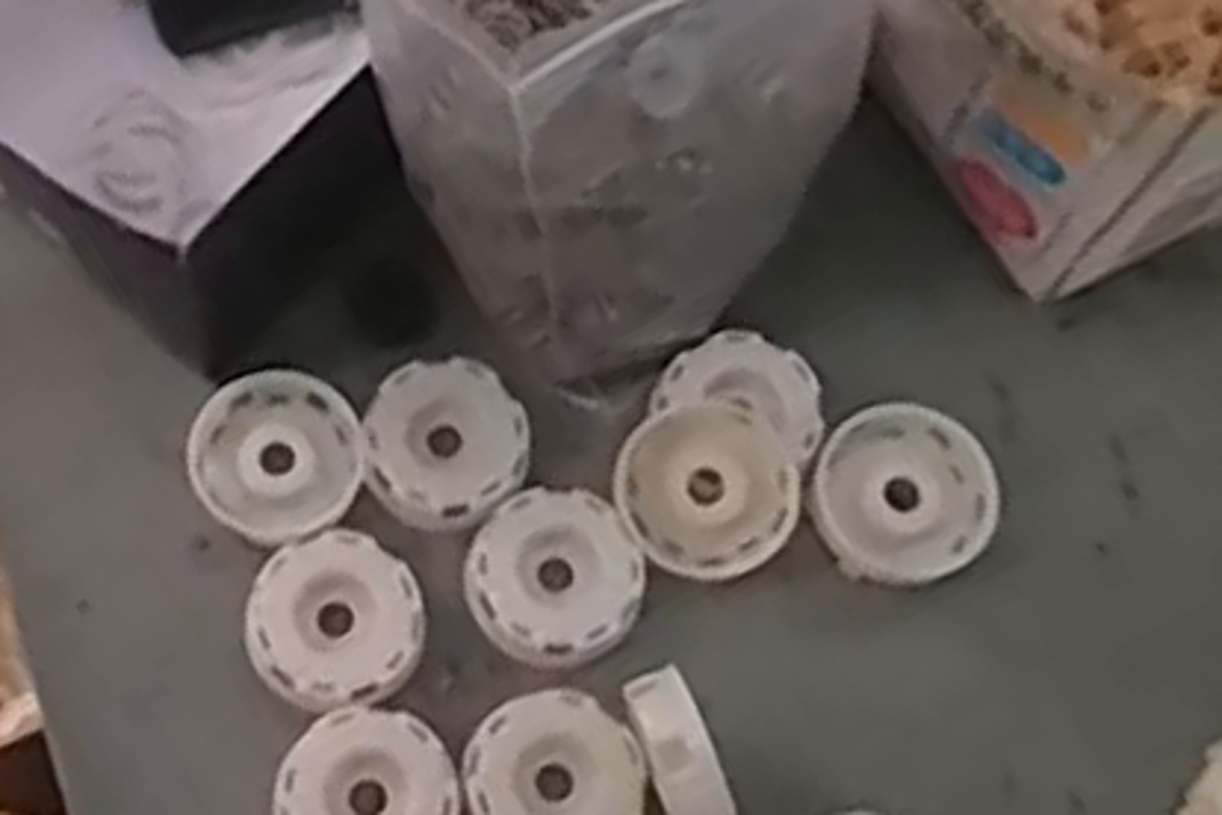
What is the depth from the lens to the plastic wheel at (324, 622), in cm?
69.4
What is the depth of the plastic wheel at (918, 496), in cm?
71.3
